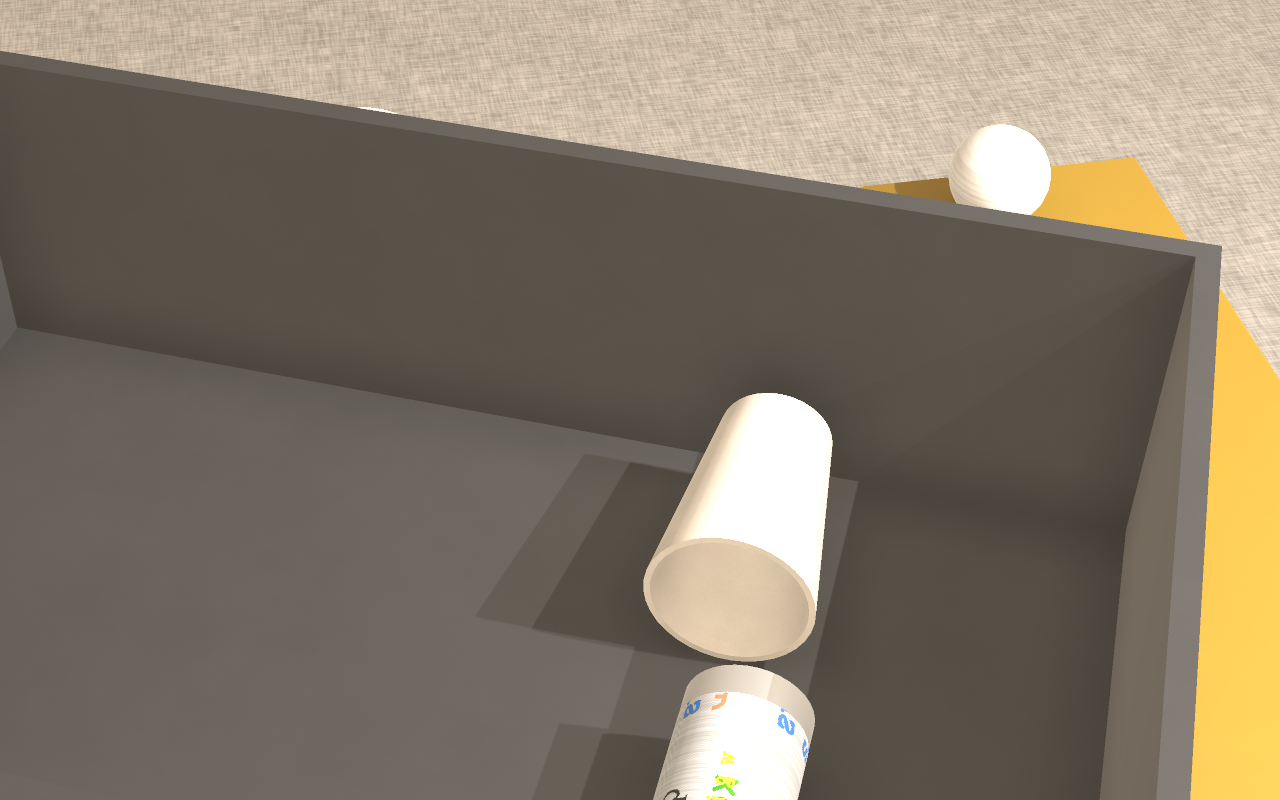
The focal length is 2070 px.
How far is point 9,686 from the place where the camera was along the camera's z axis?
909mm

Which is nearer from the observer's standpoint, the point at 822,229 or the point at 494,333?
the point at 822,229

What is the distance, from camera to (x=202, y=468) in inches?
39.89

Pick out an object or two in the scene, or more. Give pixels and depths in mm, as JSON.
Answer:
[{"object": "cup", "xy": [757, 510], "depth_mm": 895}]

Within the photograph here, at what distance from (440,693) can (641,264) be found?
0.217 metres

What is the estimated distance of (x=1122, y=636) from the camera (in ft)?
2.977

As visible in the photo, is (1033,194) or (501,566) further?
(1033,194)

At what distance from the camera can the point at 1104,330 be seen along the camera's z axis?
0.920 m

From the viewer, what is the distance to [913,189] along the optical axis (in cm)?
120.2

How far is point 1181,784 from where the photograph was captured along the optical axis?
674mm

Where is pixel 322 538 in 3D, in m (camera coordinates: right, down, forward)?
(-0.150, 0.066, 0.980)

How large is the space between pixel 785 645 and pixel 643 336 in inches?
6.64

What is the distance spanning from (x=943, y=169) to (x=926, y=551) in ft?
5.217

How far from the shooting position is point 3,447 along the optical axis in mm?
1021

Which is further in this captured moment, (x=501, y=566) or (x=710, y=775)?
(x=501, y=566)

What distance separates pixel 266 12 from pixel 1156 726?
88.09 inches

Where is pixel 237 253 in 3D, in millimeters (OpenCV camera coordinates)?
(-198, -72, 1016)

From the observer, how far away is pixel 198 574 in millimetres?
961
